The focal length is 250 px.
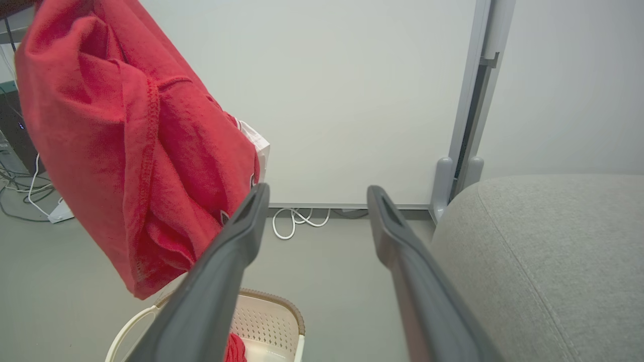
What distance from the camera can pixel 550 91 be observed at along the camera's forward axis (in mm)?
545

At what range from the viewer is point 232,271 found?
2.82 inches

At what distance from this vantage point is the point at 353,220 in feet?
2.725

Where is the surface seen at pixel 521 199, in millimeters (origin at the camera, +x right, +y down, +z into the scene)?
(275, 28, 324)

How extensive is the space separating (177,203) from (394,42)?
56.5cm

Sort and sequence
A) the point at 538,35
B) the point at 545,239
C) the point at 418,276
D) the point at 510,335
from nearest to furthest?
the point at 418,276 → the point at 510,335 → the point at 545,239 → the point at 538,35

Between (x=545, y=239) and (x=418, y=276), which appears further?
(x=545, y=239)

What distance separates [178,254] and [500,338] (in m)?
0.304

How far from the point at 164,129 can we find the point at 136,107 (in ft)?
0.081

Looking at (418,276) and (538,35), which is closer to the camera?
(418,276)

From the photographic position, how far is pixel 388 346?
49.5 centimetres

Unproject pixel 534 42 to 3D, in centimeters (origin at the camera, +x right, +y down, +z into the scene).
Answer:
(46.4, -29.4, 50.2)

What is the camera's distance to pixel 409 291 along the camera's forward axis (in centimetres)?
6.4

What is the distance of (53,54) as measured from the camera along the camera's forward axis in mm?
110

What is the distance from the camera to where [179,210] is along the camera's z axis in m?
0.153

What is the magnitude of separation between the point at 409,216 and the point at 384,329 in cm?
39.9

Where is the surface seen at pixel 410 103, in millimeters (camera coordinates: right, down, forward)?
(227, -187, 606)

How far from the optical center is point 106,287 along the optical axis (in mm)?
670

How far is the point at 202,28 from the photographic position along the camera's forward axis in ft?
1.884

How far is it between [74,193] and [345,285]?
58.9cm

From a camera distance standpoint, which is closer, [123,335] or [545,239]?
[545,239]

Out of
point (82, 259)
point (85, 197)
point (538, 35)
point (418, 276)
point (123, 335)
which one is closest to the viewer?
point (418, 276)

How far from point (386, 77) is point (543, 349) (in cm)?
54.9
